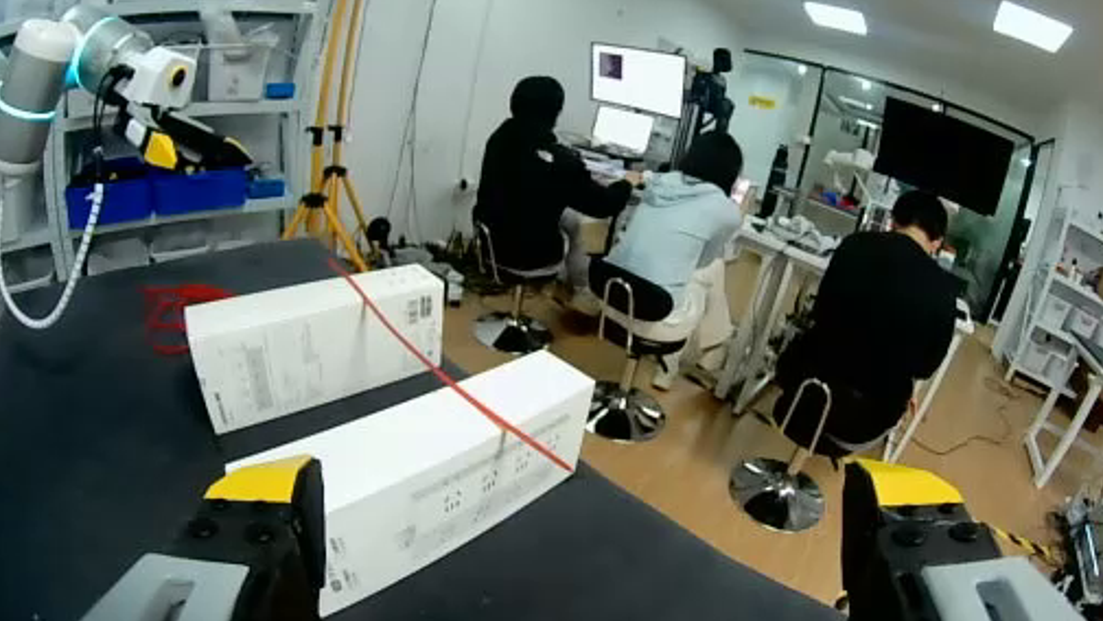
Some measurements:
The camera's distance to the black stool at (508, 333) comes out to 83.7 inches.
